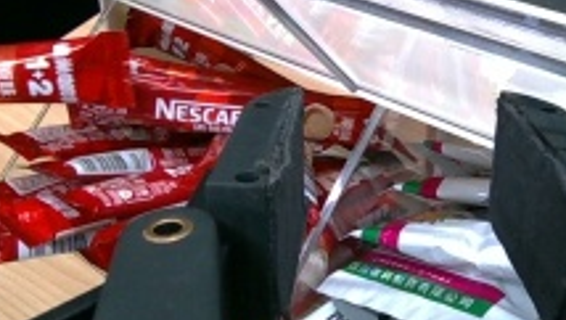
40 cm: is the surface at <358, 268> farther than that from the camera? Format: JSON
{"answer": false}
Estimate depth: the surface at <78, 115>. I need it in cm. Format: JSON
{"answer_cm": 23.1}
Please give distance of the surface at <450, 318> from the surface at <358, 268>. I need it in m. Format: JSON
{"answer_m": 0.043}
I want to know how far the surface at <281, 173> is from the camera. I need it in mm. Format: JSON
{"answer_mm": 80}
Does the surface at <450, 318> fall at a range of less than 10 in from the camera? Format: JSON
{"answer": true}
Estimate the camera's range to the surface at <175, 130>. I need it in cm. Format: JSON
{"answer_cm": 26.5}
